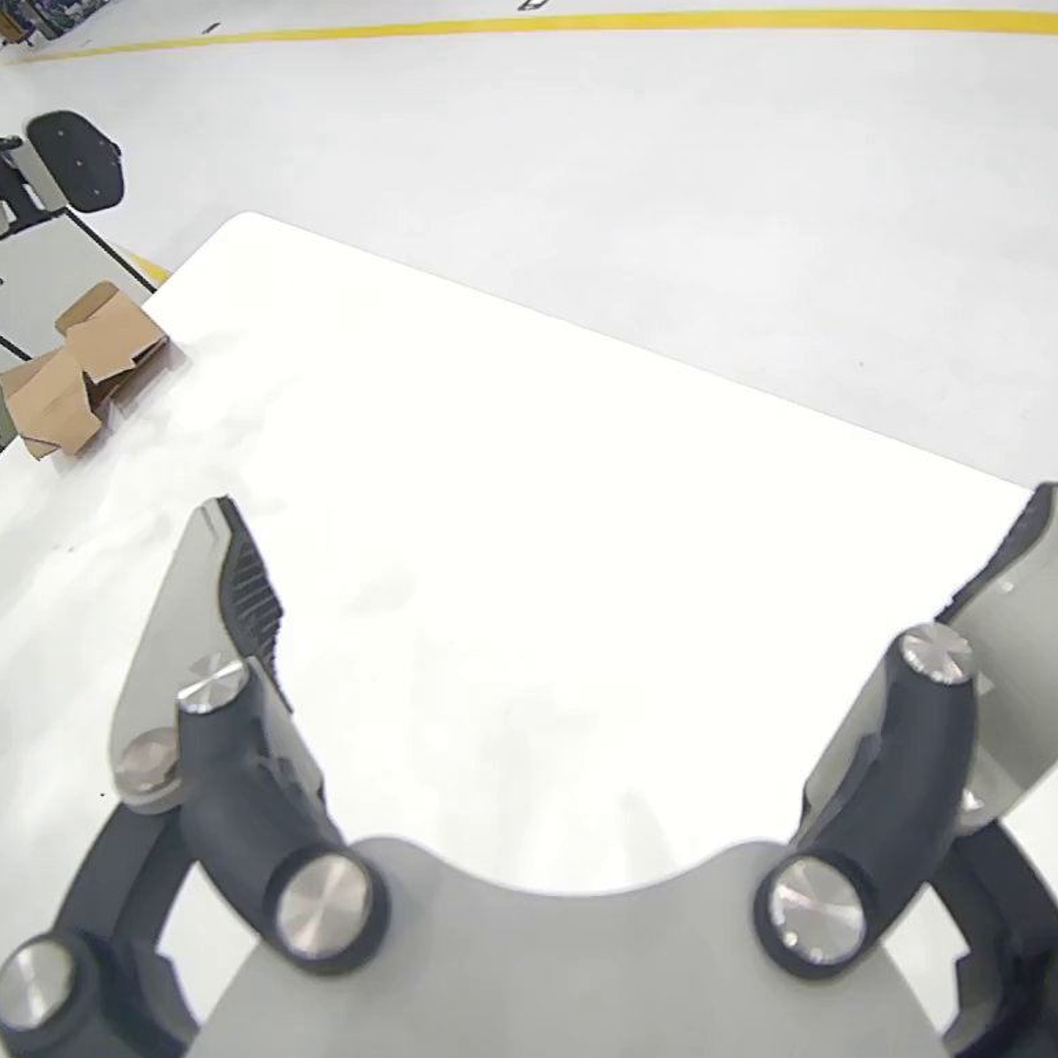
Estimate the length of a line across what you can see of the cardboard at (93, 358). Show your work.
Real span ≈ 15.3 cm
Endpoints: (20, 434), (141, 310)
Span in pixels = sqrt((141 - 20)^2 + (434 - 310)^2) = 173 px
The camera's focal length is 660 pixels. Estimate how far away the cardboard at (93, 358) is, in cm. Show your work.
Distance from the camera = focal length * real span / span in pixels = 660 * 15.3 / 173 = 58.4 cm
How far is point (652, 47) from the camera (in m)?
1.861
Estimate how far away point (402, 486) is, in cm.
41.7
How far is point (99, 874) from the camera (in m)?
0.068
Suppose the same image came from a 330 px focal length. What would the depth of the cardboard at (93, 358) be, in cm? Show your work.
Distance from the camera = focal length * real span / span in pixels = 330 * 15.3 / 173 = 29.2 cm
